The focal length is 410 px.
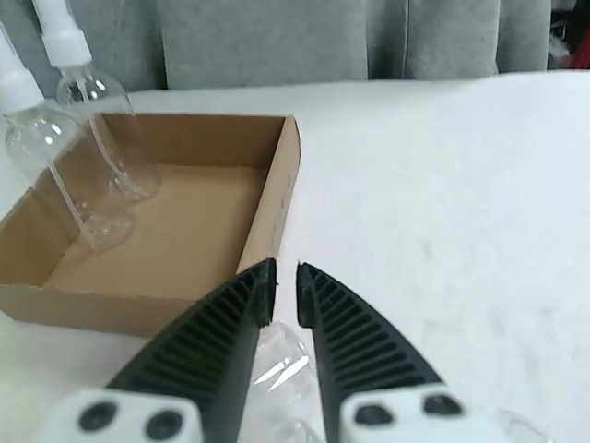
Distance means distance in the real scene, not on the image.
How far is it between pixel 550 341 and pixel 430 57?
33.7cm

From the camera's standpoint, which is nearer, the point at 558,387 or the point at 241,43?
the point at 558,387

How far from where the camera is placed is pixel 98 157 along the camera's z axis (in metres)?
0.297

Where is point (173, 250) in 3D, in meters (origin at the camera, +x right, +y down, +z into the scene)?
(-0.097, 0.021, 0.309)

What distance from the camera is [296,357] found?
229 millimetres

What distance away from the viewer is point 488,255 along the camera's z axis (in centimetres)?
28.4

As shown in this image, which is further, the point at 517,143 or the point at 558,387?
the point at 517,143

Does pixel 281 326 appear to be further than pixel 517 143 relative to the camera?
No

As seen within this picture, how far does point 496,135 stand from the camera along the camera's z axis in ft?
1.262

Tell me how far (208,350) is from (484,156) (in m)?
0.330

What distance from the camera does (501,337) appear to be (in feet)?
0.793

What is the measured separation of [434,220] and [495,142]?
12.4 cm

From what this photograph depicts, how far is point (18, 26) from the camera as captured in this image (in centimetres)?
44.6

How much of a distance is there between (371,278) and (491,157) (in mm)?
172

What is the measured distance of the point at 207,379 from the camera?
0.087m

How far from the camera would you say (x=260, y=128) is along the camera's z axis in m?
0.344

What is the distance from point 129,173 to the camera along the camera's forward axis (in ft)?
1.088

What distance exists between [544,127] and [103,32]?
1.511 feet

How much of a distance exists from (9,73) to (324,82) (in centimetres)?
32.6

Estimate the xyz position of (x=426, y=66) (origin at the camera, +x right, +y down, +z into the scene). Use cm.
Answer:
(13.9, -17.5, 47.2)

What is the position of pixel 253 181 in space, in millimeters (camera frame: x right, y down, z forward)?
(-44, -35, 361)
